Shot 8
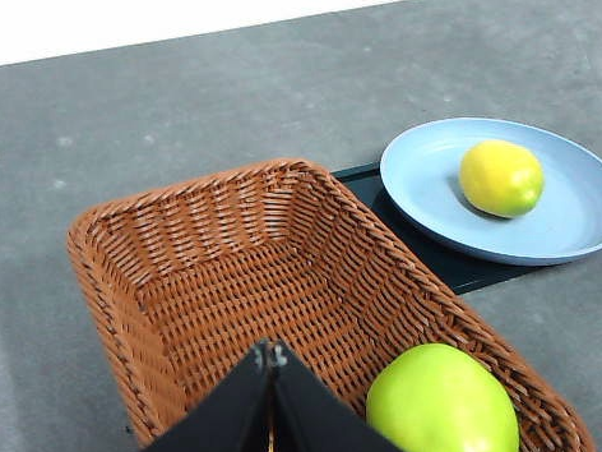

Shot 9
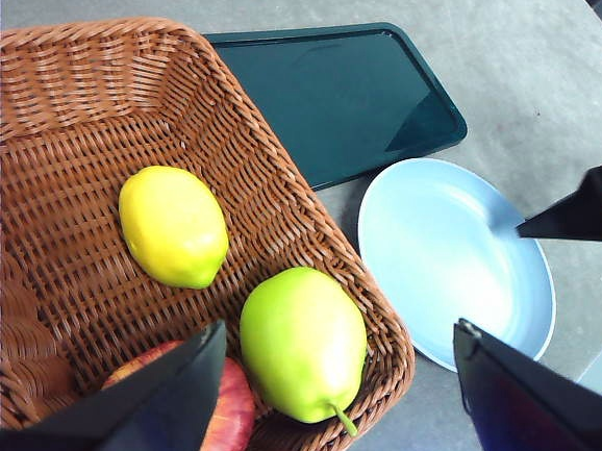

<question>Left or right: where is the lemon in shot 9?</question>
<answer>left</answer>
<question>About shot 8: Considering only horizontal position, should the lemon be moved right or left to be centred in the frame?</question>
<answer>left</answer>
